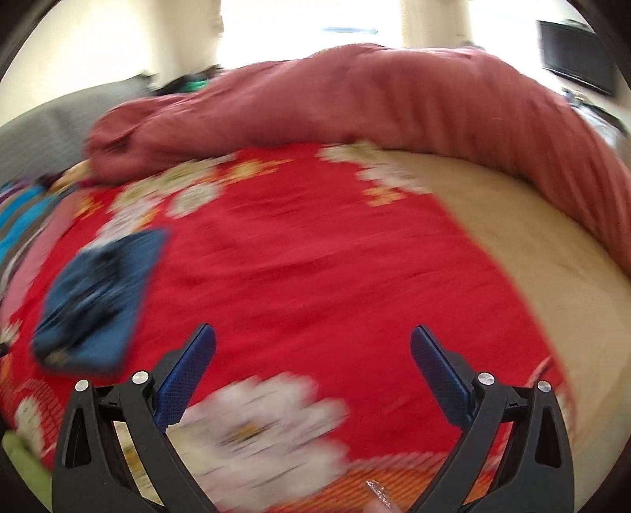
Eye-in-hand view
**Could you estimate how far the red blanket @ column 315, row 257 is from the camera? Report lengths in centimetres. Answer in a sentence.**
Its depth is about 24.3 cm.

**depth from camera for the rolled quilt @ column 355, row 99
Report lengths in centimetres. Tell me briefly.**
48.4 cm or so.

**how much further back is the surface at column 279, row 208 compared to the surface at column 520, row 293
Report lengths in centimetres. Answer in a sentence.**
The surface at column 279, row 208 is 15.7 cm farther back.

